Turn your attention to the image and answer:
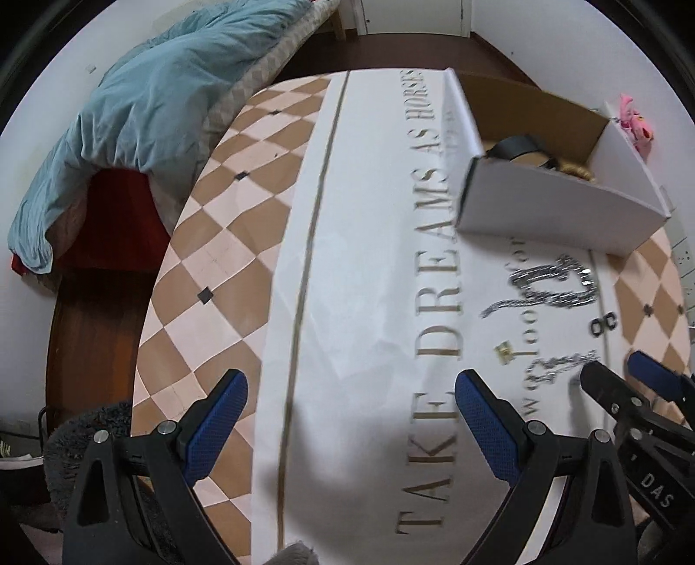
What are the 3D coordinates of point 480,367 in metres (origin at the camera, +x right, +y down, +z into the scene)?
(0.078, 0.042, 0.140)

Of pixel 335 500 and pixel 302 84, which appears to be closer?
pixel 335 500

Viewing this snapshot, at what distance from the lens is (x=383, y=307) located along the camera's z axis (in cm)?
16.2

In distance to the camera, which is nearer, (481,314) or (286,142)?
(481,314)

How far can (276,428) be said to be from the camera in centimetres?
14.6

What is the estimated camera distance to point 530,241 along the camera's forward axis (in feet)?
0.529

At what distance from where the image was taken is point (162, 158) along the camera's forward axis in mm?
235

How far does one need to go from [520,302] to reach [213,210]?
26.3 cm

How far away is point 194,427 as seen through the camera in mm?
67

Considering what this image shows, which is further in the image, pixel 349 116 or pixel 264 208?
pixel 349 116

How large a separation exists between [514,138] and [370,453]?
227 mm

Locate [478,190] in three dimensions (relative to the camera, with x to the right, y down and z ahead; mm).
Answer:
(71, -58, 127)

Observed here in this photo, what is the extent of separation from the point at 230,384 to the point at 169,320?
135 millimetres

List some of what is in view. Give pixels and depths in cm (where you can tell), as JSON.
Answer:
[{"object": "teal blanket", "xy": [143, 113]}, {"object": "box", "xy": [560, 208], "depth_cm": 12.0}, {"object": "thin chain", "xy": [560, 367]}]

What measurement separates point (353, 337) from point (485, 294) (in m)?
0.088

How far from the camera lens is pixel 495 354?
0.463ft

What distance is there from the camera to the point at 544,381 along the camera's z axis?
0.129 m

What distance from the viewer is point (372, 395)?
145mm
